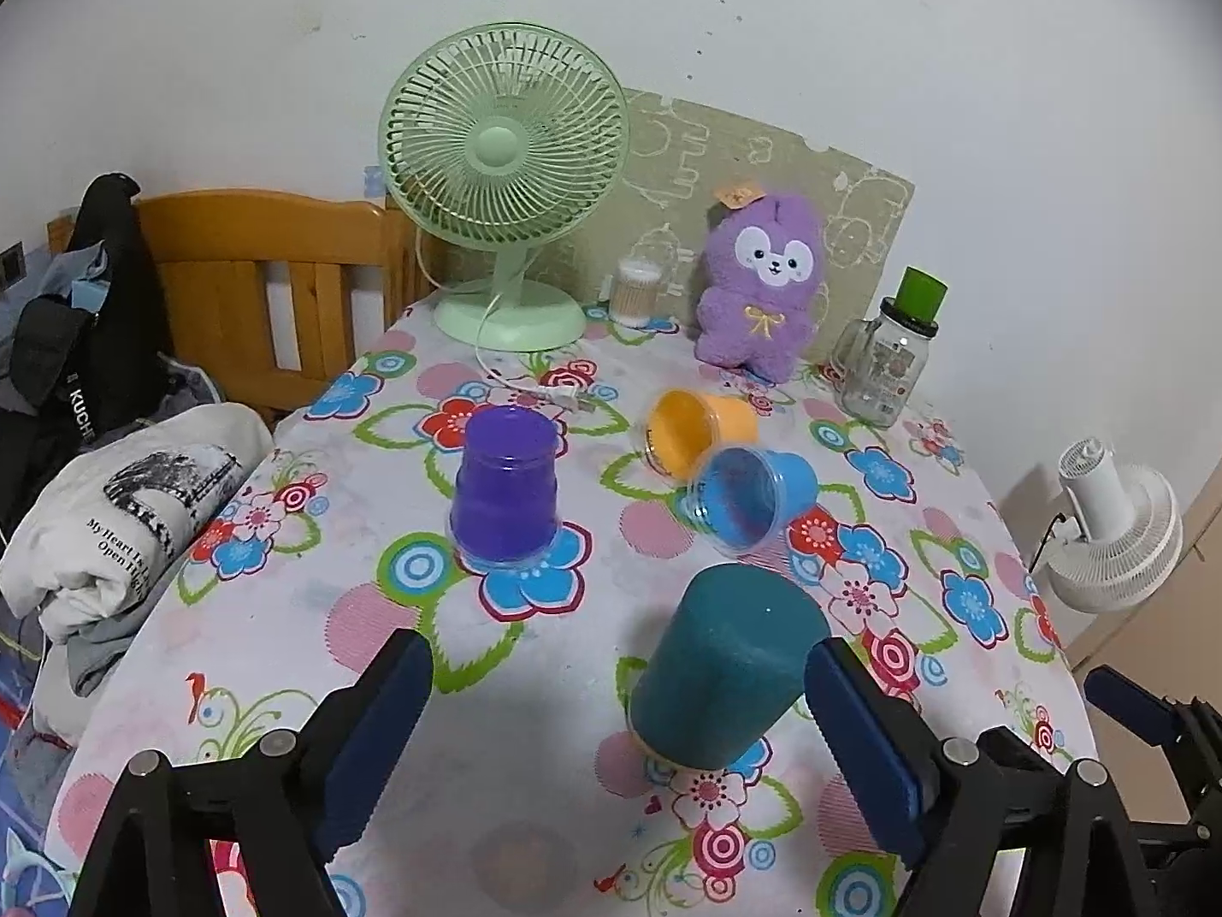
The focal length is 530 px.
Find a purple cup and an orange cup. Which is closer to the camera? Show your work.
Purple cup: pixel (503, 518), depth ≈ 30.1 cm
Orange cup: pixel (687, 423), depth ≈ 41.7 cm
Comparison: 30.1 < 41.7
Answer: purple cup
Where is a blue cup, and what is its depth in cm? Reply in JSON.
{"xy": [726, 670], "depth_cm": 18.5}
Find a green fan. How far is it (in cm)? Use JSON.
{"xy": [503, 137], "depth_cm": 34.5}
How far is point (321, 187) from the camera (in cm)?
55.3
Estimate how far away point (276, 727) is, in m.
0.211
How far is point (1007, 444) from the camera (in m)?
0.725
